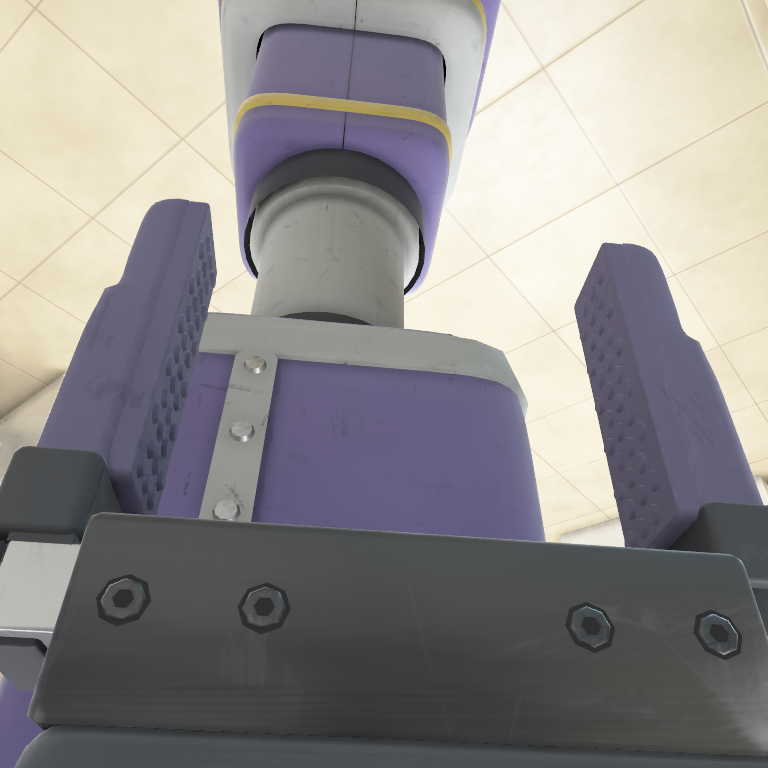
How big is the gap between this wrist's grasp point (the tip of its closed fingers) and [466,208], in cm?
135.1

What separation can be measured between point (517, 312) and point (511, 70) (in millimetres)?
596

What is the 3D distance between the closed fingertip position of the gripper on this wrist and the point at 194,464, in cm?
16.0

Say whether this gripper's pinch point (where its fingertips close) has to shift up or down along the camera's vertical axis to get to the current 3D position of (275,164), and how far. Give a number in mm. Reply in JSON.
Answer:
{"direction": "up", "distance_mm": 117}

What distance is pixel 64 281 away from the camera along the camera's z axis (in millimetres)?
1609

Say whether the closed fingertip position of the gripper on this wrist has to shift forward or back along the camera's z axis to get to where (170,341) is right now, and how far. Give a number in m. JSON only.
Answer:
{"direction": "back", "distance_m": 0.029}

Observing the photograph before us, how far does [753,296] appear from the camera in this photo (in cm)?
159.9

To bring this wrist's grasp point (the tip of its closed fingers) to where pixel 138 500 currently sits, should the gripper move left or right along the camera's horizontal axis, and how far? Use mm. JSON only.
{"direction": "left", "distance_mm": 35}

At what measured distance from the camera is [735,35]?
114.6 cm

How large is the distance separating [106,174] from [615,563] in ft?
4.906

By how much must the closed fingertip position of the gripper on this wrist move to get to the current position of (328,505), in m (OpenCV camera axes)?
(-0.024, 0.068, 0.126)

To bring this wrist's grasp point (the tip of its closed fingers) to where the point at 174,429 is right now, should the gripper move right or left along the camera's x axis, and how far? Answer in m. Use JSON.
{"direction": "left", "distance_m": 0.035}

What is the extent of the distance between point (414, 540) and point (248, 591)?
0.017 m

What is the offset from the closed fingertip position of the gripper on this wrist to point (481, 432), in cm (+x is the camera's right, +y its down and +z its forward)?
(3.7, 4.3, 15.8)

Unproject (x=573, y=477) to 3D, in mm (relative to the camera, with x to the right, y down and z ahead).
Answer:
(609, 300, 2228)

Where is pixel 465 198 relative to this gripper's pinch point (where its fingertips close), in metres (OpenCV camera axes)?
(0.162, -0.353, 1.279)

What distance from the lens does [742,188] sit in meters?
1.375

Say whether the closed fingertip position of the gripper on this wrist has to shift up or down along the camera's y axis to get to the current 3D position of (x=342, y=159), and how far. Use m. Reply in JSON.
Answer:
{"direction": "up", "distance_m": 0.115}

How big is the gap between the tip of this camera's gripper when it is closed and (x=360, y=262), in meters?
0.271

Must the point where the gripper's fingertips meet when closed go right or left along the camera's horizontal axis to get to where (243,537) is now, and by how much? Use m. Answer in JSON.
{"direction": "left", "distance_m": 0.018}
